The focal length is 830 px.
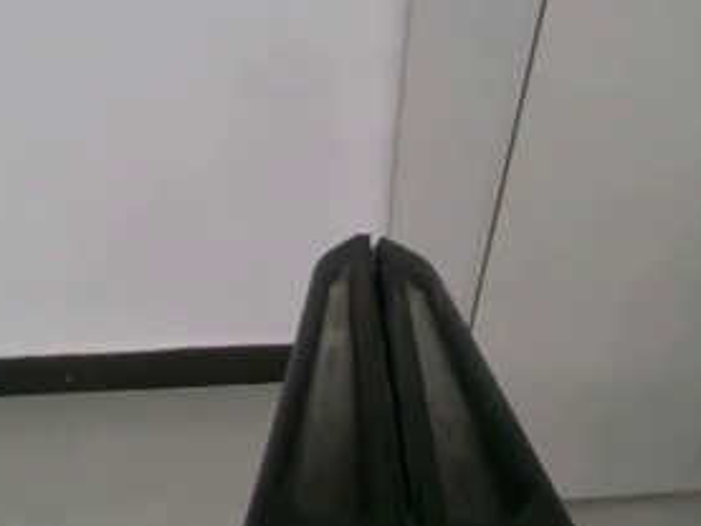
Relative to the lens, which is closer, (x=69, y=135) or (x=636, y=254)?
(x=636, y=254)

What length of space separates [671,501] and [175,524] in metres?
0.54

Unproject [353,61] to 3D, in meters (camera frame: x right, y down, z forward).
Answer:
(-0.001, -0.169, 0.711)

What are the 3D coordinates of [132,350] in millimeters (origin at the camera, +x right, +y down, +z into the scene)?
(-248, 99, 917)

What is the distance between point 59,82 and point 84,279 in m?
0.23

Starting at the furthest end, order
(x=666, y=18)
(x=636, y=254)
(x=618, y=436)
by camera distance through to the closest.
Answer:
(x=618, y=436) > (x=636, y=254) > (x=666, y=18)

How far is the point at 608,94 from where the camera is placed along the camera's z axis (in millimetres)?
447

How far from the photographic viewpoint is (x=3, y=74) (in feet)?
2.21

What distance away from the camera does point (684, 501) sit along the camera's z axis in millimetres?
906

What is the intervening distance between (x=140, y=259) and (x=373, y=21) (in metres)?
0.33

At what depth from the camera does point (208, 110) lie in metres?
0.72

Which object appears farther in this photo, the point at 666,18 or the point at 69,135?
the point at 69,135

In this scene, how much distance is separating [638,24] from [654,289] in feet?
0.69

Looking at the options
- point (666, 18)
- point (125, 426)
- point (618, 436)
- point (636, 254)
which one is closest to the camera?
point (666, 18)

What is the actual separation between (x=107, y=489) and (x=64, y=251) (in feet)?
0.86

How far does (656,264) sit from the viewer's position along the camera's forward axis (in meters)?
0.55

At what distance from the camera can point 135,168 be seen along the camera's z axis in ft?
2.47

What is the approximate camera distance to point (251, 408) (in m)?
0.95

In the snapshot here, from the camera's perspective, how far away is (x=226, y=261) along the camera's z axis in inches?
33.35

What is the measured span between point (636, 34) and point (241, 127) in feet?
1.30

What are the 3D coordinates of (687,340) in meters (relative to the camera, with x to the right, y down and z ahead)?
(0.244, 0.057, 0.616)

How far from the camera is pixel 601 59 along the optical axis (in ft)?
1.41
